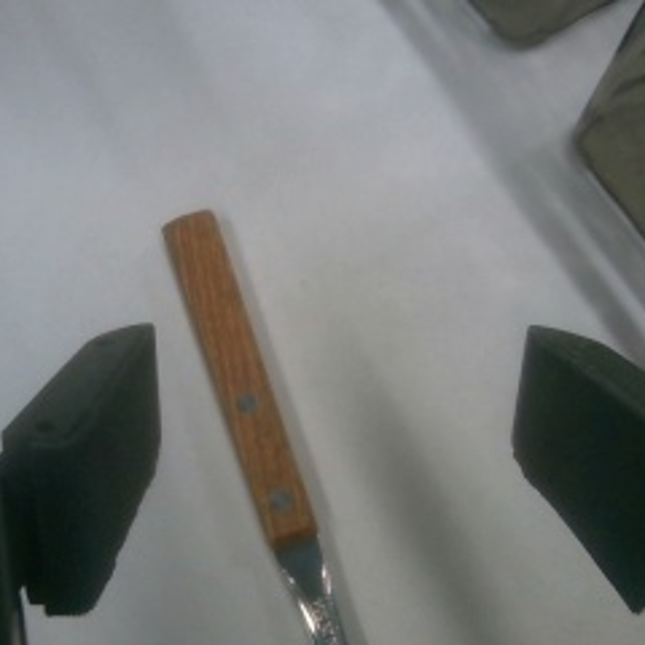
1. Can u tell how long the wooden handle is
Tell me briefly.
close to 9.7 centimetres
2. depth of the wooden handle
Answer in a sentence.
The depth is 17.2 centimetres.
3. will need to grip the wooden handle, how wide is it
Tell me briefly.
About 1.4 centimetres across.
